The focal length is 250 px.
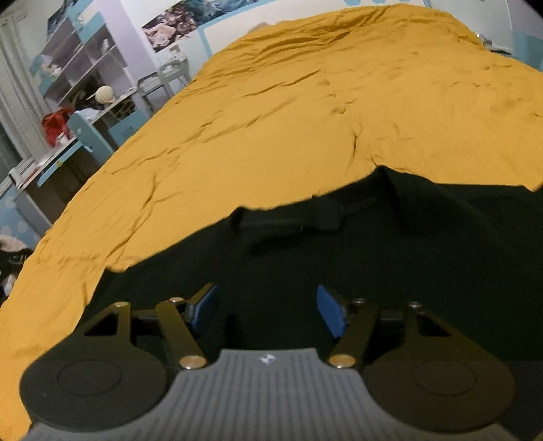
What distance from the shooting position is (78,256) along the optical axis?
369 mm

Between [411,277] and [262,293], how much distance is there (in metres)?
0.115

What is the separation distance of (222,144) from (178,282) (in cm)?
30.2

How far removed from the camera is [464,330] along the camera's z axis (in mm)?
114

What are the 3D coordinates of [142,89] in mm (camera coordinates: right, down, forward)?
(-909, -970, 1425)

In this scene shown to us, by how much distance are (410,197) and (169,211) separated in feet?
1.041

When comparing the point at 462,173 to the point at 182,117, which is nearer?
the point at 462,173

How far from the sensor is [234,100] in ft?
2.329

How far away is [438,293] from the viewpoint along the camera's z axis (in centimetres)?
13.8

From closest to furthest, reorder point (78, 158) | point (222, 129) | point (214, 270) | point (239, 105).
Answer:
point (214, 270)
point (222, 129)
point (239, 105)
point (78, 158)

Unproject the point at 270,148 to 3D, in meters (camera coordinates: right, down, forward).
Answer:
(0.001, -0.118, 0.370)

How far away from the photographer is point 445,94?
0.320 m

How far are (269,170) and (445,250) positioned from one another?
0.771 ft

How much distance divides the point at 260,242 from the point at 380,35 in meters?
1.192

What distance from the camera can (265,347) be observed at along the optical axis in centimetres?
15.9

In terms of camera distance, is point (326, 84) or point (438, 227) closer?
point (438, 227)

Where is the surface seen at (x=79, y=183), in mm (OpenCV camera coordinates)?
(-1965, -436, 2034)

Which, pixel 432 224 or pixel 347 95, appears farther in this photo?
pixel 347 95

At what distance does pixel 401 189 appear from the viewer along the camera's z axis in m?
0.183

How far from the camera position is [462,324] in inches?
4.60

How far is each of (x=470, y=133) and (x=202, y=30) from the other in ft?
6.295

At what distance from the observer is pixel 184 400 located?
0.045 metres

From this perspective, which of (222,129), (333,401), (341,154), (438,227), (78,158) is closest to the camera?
(333,401)
